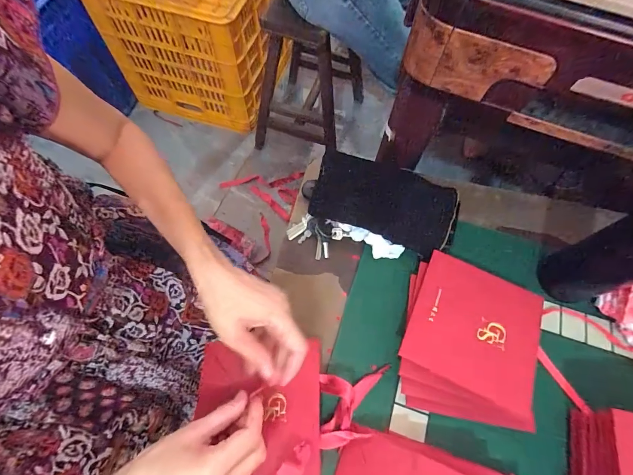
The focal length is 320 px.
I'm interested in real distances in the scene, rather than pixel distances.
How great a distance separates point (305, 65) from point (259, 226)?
1.994ft

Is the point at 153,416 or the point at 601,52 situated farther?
the point at 153,416

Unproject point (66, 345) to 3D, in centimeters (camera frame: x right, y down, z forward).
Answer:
(-25.9, 11.2, 32.8)

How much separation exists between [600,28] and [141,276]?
52.9cm

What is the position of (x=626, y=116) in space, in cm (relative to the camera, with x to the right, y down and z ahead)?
(34.5, -13.5, 35.2)

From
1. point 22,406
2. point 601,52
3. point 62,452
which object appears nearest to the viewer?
point 601,52

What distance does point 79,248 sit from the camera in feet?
1.061

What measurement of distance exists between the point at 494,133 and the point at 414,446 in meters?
0.385

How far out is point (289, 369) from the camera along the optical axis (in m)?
0.314

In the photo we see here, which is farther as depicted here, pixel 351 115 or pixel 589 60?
pixel 351 115

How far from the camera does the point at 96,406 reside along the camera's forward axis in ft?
1.225

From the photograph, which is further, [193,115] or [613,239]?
[193,115]

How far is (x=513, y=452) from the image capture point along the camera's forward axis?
34.4cm

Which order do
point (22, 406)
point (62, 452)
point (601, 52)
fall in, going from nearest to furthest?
point (601, 52), point (22, 406), point (62, 452)

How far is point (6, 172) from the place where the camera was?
0.787 feet

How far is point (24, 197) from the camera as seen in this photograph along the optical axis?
255 millimetres

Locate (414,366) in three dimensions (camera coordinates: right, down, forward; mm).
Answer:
(106, 140, 343)

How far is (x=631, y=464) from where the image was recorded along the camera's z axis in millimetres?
277

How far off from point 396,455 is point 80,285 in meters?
0.360

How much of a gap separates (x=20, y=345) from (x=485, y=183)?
22.99 inches

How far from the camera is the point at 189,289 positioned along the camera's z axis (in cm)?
46.3

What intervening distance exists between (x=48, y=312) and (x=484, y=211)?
1.763 ft

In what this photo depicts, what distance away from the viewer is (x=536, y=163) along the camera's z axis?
0.427 m
